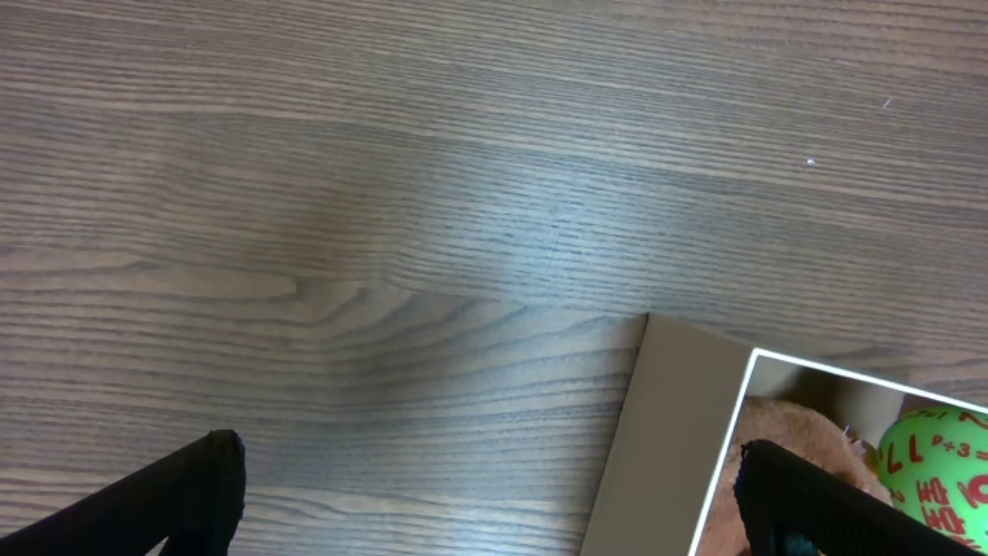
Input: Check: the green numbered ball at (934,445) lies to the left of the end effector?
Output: no
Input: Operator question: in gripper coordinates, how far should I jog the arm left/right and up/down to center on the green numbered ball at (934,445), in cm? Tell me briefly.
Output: Shift 20.3cm right and 9.7cm down.
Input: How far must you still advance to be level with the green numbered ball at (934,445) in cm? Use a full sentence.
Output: In the gripper's forward direction, the gap from the tips to the green numbered ball at (934,445) measures 10.1cm.
